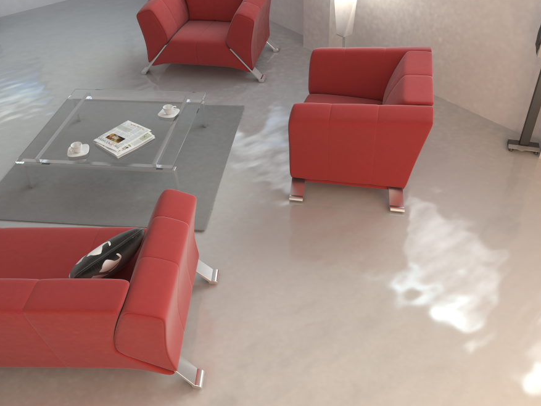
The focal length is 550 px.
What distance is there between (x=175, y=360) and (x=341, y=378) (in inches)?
33.5

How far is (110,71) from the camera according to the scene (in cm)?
566

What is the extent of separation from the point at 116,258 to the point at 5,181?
83.1 inches

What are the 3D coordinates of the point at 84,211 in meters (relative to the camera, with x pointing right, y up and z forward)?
(-1.33, -0.06, 3.92)

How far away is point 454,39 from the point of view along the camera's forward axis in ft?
15.2

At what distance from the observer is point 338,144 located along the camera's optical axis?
12.0ft

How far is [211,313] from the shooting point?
3180 mm

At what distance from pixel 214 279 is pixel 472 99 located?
113 inches

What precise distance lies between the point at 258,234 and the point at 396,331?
3.70 ft

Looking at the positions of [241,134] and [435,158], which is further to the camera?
[241,134]

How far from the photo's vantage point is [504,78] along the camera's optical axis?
14.4ft

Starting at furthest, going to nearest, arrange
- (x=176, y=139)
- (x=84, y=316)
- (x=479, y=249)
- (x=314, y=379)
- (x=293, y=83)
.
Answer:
(x=293, y=83), (x=176, y=139), (x=479, y=249), (x=314, y=379), (x=84, y=316)

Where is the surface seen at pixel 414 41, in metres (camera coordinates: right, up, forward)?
(1.31, 1.47, 4.98)

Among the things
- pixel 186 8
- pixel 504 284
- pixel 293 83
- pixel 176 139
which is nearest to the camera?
pixel 504 284

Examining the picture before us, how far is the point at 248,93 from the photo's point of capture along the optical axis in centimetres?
520

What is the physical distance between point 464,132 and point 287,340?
2550mm

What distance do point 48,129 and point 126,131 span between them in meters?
0.65

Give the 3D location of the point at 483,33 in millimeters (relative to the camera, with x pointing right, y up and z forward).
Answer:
(1712, 1367, 4385)

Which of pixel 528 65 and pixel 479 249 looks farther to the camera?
pixel 528 65

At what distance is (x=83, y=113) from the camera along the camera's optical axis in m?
4.42

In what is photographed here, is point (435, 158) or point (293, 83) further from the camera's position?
point (293, 83)

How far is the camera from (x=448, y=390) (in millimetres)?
2745

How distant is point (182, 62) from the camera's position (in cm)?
536
